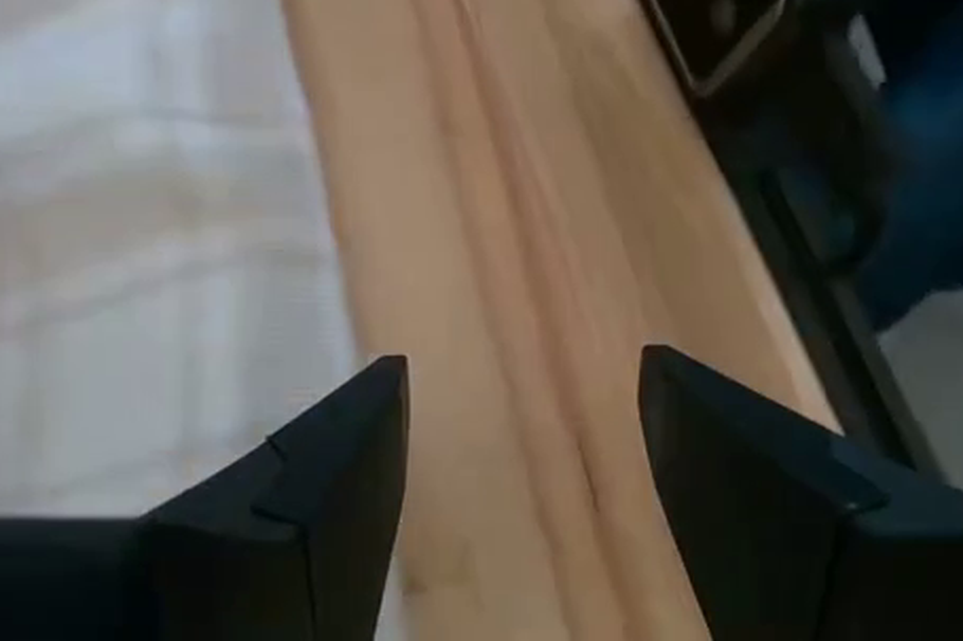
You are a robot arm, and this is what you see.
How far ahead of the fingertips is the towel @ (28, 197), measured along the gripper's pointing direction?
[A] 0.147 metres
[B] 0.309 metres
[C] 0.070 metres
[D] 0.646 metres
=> C
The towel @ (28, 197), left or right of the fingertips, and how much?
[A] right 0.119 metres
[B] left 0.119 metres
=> B
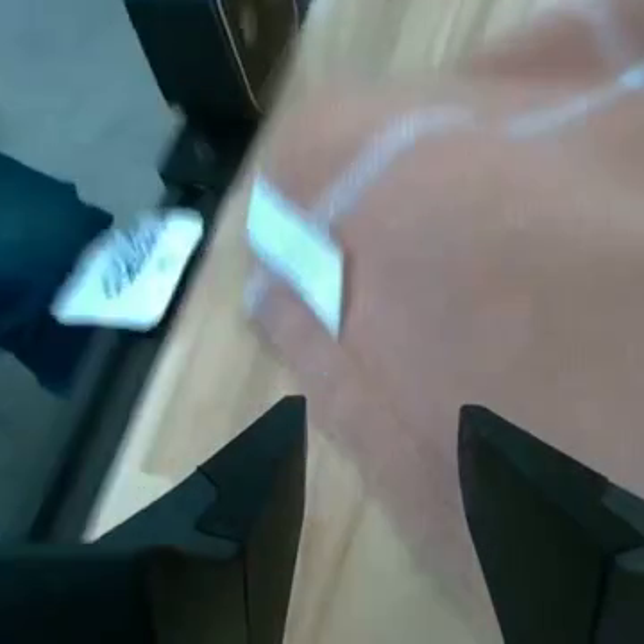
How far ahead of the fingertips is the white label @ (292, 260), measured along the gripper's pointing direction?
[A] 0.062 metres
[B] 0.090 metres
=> A
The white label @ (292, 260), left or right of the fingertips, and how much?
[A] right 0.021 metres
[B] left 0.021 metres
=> B
